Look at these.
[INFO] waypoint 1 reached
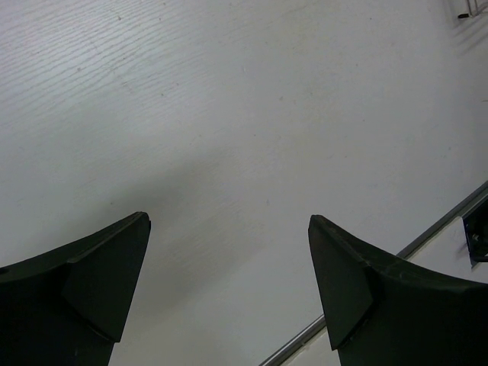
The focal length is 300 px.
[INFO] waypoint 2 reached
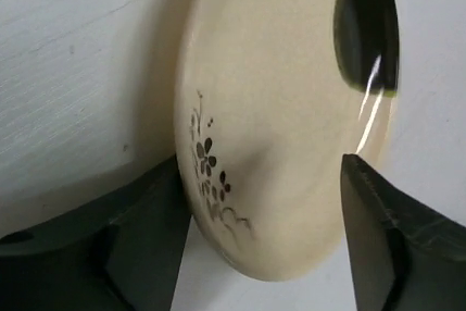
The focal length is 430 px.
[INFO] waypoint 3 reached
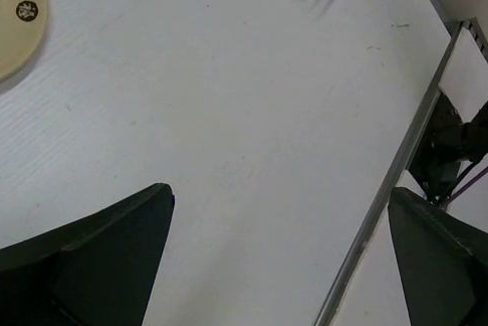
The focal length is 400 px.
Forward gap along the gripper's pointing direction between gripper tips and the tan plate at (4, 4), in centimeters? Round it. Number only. 20
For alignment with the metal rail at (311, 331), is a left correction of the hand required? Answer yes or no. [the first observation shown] no
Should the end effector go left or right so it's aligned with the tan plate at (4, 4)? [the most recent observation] left
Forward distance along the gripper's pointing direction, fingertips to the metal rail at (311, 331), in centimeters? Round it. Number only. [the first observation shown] 3
